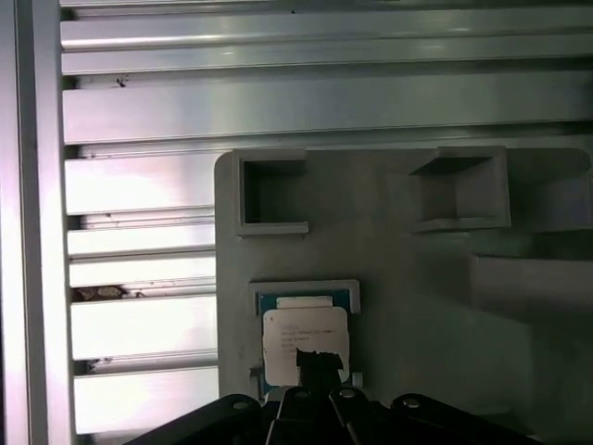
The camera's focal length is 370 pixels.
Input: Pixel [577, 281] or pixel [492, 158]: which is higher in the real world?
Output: Pixel [577, 281]
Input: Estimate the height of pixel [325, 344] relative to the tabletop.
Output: 22 mm
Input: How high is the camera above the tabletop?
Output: 207 mm
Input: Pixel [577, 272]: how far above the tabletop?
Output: 79 mm
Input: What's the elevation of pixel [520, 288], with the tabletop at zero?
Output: 45 mm
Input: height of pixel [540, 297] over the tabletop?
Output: 58 mm
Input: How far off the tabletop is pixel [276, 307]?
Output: 19 mm
